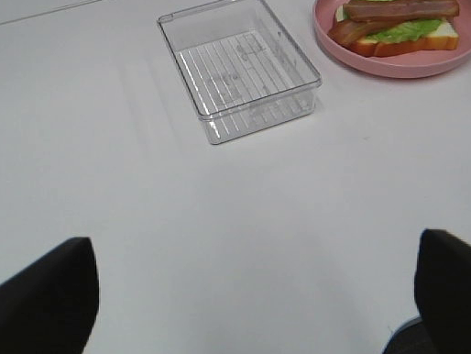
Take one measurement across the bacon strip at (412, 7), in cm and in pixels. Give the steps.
Real size ≈ 13.6 cm
Endpoints: (346, 12), (458, 5)
Size in pixels = √((458 - 346)² + (12 - 5)²) = 112 px
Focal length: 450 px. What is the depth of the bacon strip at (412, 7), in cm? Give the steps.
Distance = focal length · real size / size in pixels = 450 · 13.6 / 112 = 54.6 cm
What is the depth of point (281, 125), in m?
0.49
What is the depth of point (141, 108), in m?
0.52
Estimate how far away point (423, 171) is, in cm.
44.0
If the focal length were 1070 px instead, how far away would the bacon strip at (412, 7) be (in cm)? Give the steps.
Distance = focal length · real size / size in pixels = 1070 · 13.6 / 112 = 129.9 cm
